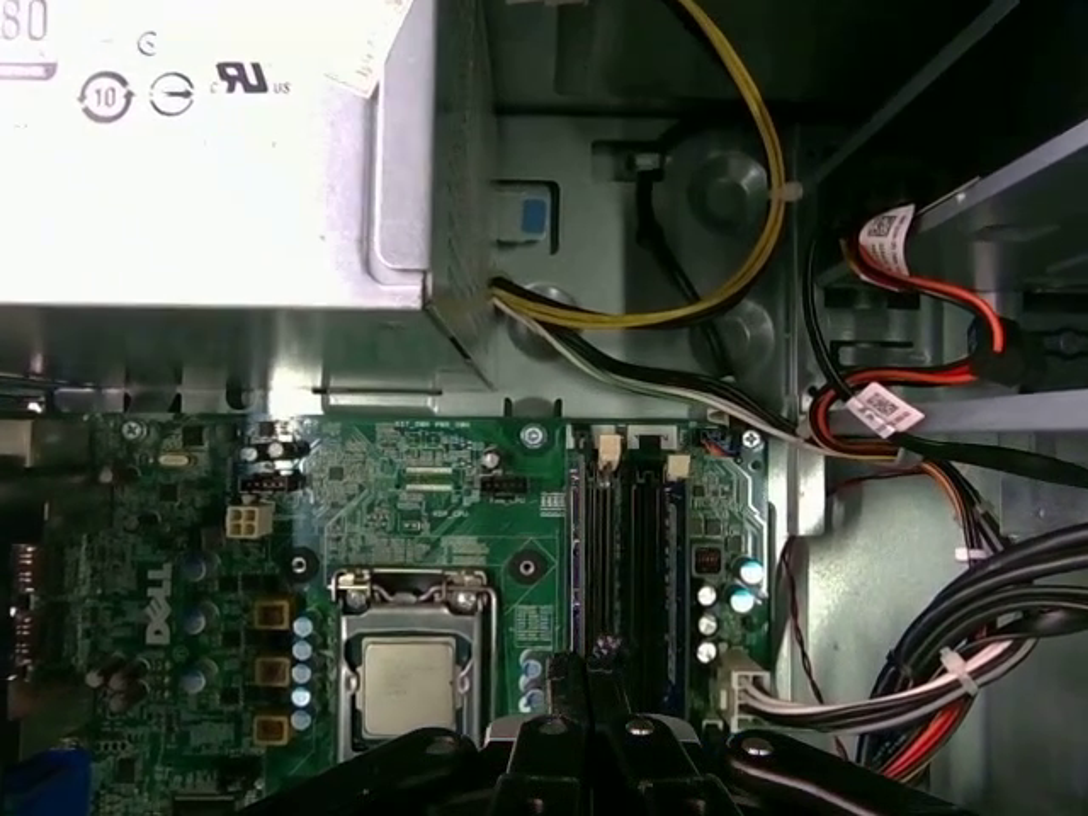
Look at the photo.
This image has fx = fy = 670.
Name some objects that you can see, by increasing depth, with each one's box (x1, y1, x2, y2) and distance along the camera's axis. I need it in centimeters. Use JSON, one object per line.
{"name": "black cable bundle", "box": [858, 524, 1088, 767], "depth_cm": 17.0}
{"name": "silver CPU processor", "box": [332, 568, 500, 762], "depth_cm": 21.7}
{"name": "green computer motherboard", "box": [44, 415, 770, 816], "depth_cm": 22.1}
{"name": "black cable bundle", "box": [546, 326, 796, 434], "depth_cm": 22.4}
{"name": "blue plastic part", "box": [522, 197, 549, 238], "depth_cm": 23.9}

